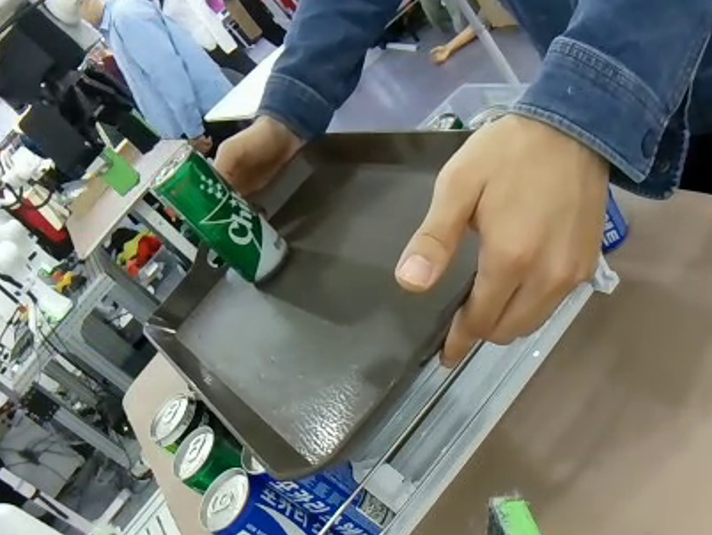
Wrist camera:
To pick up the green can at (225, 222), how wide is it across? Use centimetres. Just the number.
5.0
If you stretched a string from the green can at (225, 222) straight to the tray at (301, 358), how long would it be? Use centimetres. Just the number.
15.0
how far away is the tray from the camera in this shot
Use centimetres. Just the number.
48.1
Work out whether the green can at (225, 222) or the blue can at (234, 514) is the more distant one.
green can
